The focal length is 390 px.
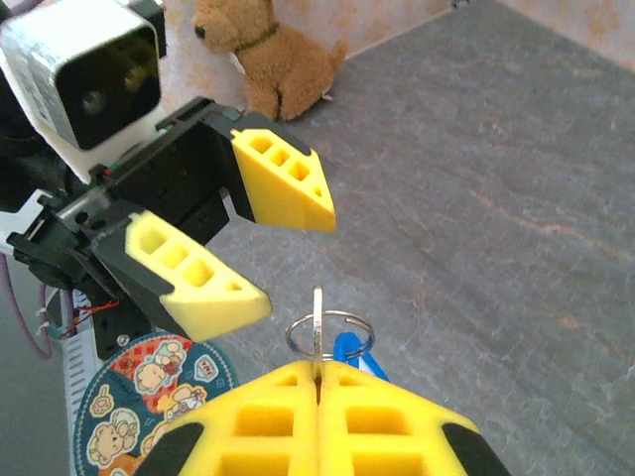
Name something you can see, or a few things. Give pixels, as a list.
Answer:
- thin metal keyring [357, 317]
- blue key [349, 349]
- silver key [317, 322]

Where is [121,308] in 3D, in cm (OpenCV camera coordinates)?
(-25.0, 9.3, 48.1)

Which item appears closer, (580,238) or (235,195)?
(235,195)

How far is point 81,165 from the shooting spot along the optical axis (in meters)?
0.18

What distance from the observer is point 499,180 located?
0.49m

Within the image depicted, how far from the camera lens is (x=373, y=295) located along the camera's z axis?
0.44 m

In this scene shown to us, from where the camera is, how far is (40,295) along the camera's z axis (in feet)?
1.67

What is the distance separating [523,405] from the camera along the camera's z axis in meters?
0.35

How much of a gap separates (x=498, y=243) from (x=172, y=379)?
1.306ft

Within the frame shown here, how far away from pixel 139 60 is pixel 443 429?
0.500 ft

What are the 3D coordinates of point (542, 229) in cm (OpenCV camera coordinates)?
(25.4, -0.6, 44.3)

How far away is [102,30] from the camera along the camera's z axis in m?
0.13

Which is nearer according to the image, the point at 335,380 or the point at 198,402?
the point at 335,380

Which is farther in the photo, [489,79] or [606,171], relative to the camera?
[489,79]

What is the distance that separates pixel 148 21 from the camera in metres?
0.14

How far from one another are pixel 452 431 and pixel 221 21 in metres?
0.58

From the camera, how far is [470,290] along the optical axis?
421 mm

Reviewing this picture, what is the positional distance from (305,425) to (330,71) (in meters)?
0.62
